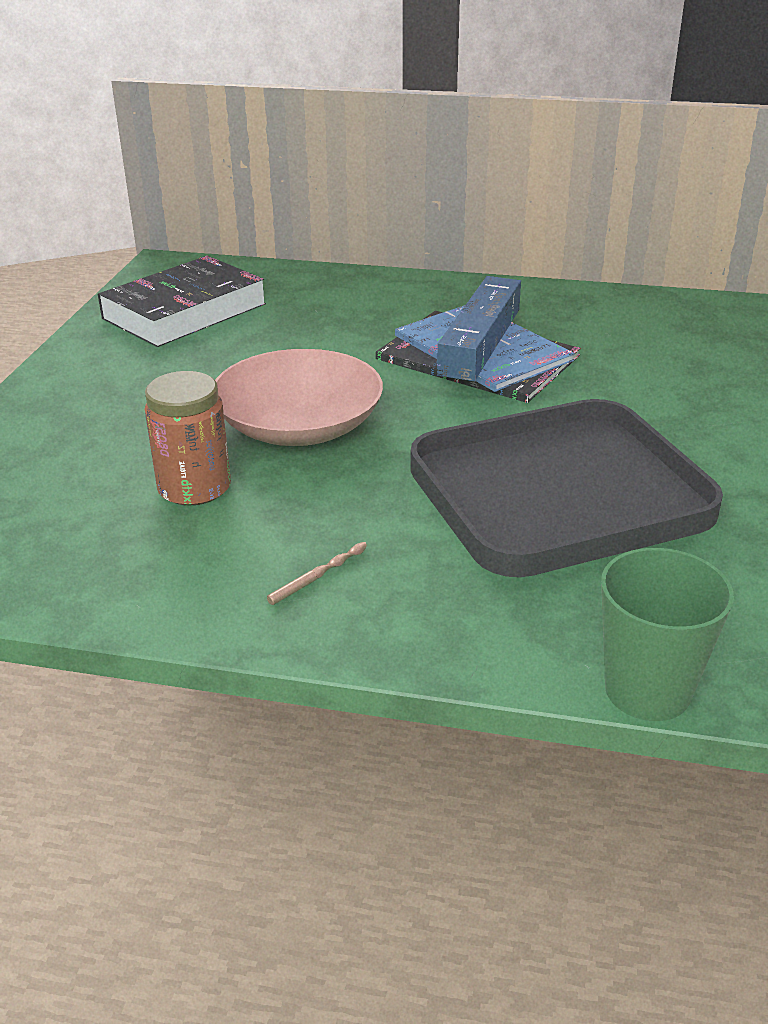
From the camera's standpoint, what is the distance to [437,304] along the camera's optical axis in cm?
140.0

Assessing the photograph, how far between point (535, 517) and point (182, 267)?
67.8 centimetres

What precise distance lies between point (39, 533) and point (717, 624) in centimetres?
60.9

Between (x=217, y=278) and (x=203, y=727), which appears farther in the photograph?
(x=203, y=727)

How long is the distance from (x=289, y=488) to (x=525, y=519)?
0.233 m

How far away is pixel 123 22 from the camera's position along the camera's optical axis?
328.1 cm

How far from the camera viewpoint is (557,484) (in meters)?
1.040

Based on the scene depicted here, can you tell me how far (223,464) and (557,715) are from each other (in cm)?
41.0

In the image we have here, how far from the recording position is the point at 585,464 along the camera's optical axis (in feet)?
3.508

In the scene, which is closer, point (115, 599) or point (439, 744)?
point (115, 599)

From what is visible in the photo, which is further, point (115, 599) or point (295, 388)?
point (295, 388)

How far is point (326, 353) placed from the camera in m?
1.189

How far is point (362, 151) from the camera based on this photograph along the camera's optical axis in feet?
4.668

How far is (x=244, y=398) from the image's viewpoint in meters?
1.161

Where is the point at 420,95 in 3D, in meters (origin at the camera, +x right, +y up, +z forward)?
(0.047, 0.536, 1.366)

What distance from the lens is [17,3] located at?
10.329 feet

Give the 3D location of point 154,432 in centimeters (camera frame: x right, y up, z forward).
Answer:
(-21.1, 7.3, 97.8)
